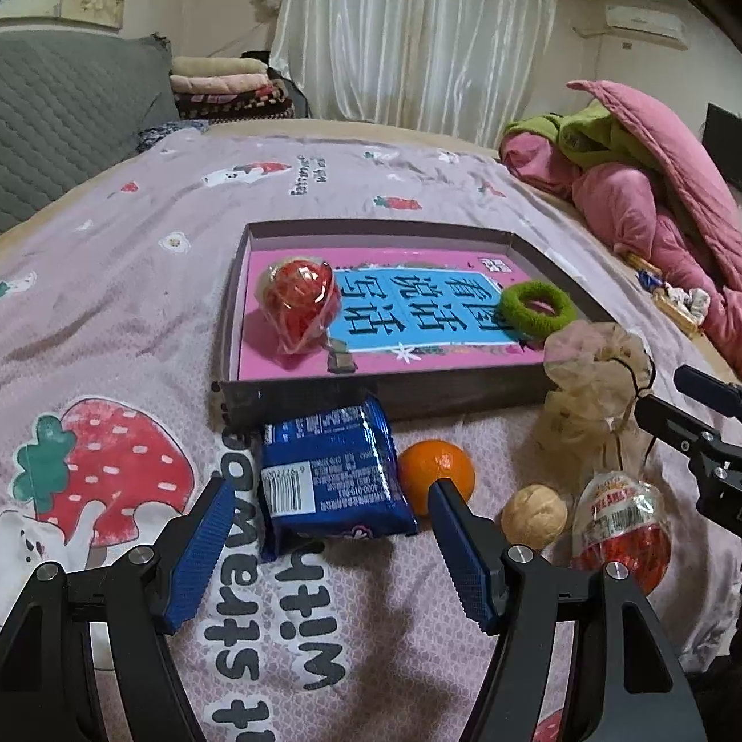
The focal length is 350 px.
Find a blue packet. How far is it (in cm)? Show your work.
Pixel: (329, 467)
Opposite edges: (259, 490), (396, 465)
Span in pixels = sqrt((396 - 259)^2 + (490 - 465)^2) = 139 px
True span: about 5.8 cm
Distance = focal length * true span / span in pixels = 350 * 5.8 / 139 = 14.6 cm
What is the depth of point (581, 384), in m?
0.146
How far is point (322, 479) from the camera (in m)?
0.138
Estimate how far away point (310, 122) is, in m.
1.168
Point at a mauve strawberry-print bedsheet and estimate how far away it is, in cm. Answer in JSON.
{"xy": [53, 423], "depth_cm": 15.9}
